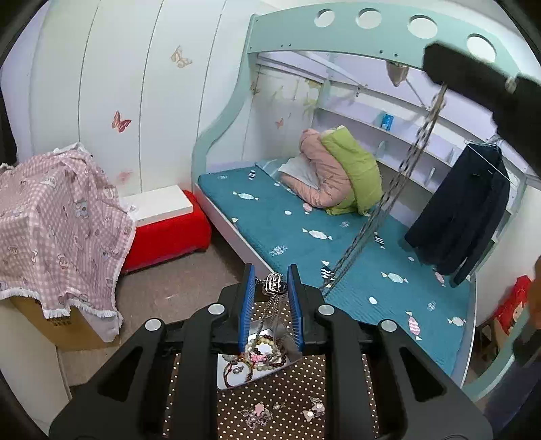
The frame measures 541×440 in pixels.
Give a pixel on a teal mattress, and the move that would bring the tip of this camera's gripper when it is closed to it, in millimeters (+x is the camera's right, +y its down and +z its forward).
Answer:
[304, 237], offset (184, 68, 969)

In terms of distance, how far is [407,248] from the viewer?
1.188 meters

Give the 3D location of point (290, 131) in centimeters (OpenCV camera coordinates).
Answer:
(17.7, -77.0, 174.4)

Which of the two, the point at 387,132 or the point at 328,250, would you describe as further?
the point at 387,132

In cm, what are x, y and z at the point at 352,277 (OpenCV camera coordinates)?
(39.4, 28.4, 91.6)

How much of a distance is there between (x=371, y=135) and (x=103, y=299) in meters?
2.031

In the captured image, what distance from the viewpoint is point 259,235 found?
1.044 meters

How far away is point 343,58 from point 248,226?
5.683 ft

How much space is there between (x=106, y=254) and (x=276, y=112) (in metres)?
1.555

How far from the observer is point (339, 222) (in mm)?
1289

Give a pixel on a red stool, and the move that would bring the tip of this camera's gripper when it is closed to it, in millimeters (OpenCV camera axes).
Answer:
(169,234), offset (-596, 59, 994)

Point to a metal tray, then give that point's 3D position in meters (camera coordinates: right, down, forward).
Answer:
(238, 379), at (-0.055, 0.276, 0.275)

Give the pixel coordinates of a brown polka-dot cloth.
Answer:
(287, 399)

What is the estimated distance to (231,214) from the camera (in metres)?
1.147

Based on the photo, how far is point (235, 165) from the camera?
1597 mm

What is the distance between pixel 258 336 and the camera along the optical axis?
0.343m

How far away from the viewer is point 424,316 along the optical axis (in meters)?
0.736

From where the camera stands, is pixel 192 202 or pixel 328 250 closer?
pixel 328 250

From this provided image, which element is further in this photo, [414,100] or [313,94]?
[313,94]

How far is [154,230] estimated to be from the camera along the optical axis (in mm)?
1040

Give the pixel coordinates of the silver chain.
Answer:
(399, 183)

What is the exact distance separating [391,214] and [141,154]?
1.914 m
